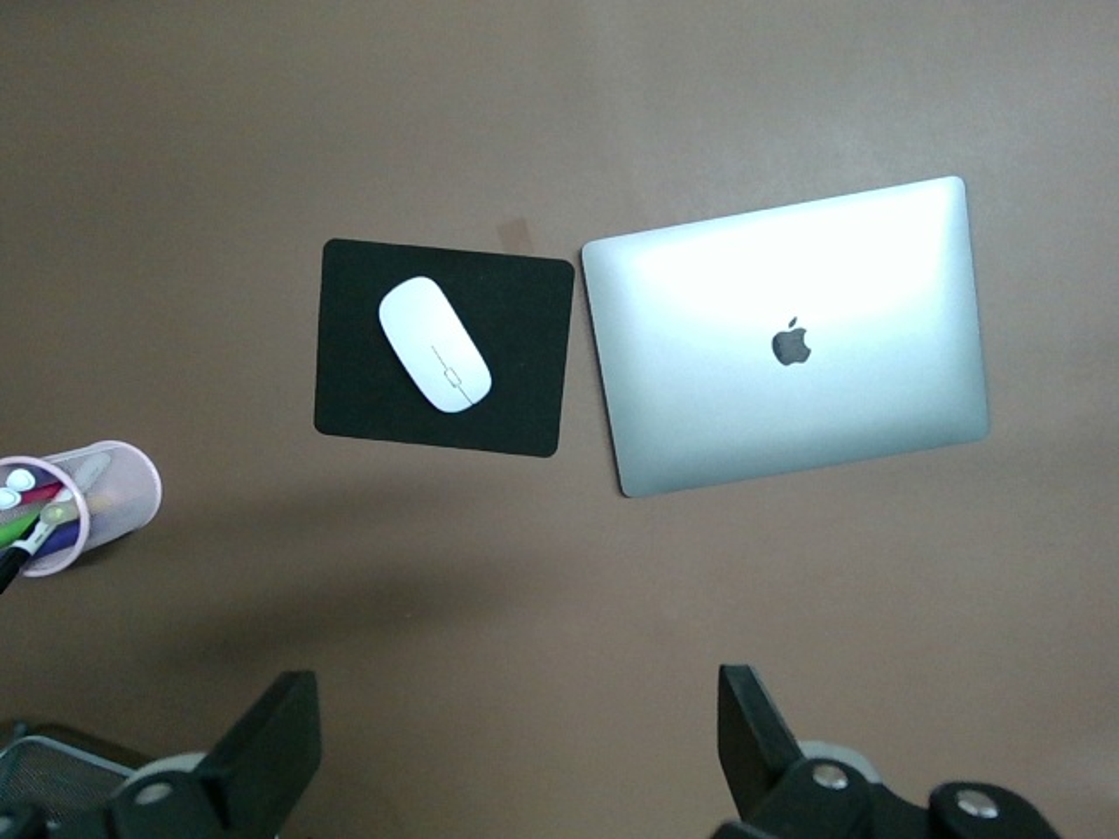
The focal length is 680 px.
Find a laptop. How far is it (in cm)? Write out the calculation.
Location: (787, 339)
Edge pixels: (602, 371), (976, 306)
Size in pixels = √((976 - 602)² + (371 - 306)²) = 380 px
True size ≈ 30.1 cm
Depth = focal length · true size / size in pixels = 680 · 30.1 / 380 = 53.9 cm
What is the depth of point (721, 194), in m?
0.535
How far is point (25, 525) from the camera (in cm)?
48.5
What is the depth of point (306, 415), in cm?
57.1
